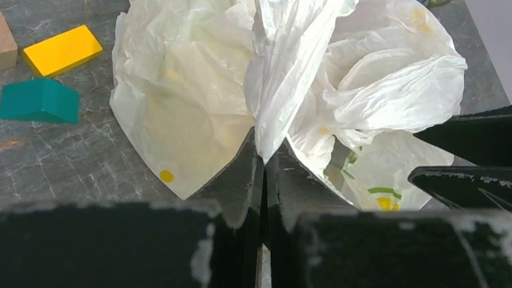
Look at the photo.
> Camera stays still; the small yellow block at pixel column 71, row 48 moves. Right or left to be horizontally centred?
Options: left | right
right
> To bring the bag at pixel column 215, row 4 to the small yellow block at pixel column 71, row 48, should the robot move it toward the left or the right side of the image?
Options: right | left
left
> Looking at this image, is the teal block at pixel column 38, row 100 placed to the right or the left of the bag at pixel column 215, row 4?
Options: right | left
left
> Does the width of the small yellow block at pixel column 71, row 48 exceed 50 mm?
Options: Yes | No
No
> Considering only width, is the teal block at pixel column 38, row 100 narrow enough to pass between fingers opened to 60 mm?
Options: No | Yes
Yes
